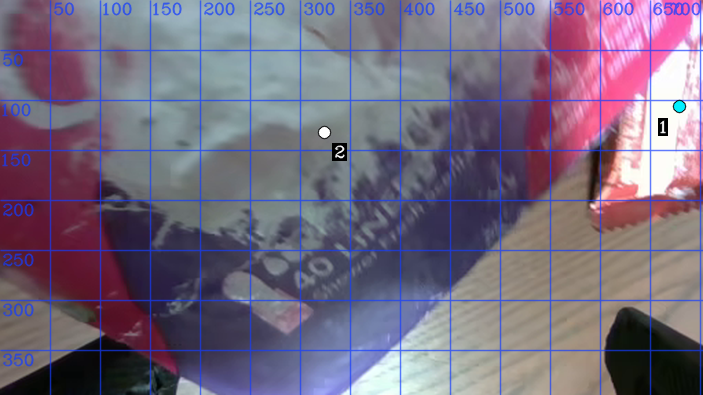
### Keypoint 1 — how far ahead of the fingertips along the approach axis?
2 inches

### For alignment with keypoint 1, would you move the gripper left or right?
Right

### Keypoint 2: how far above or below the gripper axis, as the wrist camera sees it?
2 inches up

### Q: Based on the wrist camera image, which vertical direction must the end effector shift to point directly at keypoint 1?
Up

